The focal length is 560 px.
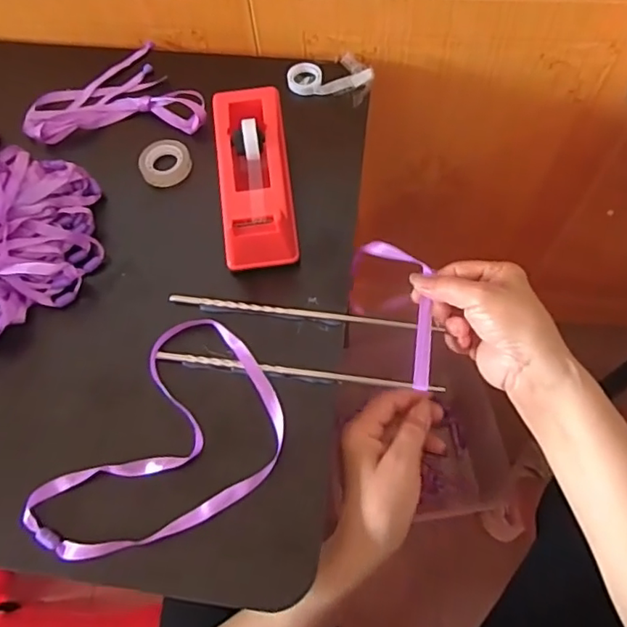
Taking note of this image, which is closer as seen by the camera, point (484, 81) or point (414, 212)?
point (484, 81)

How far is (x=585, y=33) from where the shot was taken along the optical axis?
0.55 meters

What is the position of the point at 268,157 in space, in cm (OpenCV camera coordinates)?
(-3.8, -13.3, 45.8)

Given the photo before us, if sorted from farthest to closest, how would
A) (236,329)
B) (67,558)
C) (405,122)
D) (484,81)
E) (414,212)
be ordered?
1. (414,212)
2. (405,122)
3. (484,81)
4. (236,329)
5. (67,558)

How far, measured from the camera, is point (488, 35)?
1.840 ft

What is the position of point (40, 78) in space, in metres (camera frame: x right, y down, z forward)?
(-0.357, -0.309, 0.695)

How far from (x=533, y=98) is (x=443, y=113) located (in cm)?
10.9

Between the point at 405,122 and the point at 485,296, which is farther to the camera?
the point at 405,122

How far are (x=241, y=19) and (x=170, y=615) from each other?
2.051 feet

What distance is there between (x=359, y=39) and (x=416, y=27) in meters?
0.06

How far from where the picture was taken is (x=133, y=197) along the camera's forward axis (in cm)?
54.0

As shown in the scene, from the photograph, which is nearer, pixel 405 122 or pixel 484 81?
pixel 484 81

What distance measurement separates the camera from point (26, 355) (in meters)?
0.49

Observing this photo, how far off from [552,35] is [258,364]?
17.84 inches

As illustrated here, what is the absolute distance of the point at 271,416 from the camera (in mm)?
429

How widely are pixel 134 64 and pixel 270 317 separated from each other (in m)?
0.35

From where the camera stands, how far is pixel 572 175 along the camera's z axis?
2.537 feet

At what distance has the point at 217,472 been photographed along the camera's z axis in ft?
1.41

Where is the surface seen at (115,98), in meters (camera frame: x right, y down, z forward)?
(-0.215, -0.235, 0.582)

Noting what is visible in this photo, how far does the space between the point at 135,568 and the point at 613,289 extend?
0.92m

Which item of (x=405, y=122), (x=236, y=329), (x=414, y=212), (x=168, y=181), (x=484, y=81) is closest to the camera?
(x=236, y=329)

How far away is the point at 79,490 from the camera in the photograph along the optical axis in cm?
42.8

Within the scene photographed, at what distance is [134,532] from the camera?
41.4 centimetres
